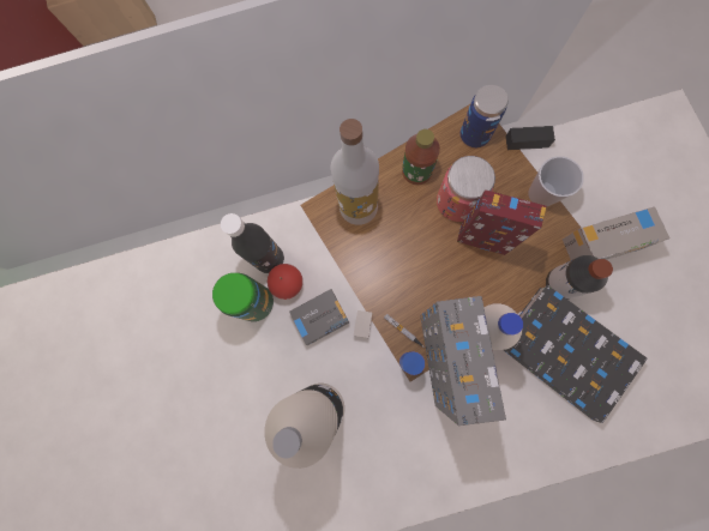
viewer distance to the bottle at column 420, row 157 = 29 inches.
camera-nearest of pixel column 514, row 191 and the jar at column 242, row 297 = The jar at column 242, row 297.
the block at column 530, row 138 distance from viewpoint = 32 inches.
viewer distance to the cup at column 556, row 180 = 32 inches.
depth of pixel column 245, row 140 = 47 inches.
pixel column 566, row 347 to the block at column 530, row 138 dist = 16 inches.
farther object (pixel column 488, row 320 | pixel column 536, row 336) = Pixel column 536, row 336.
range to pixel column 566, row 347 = 29 inches.
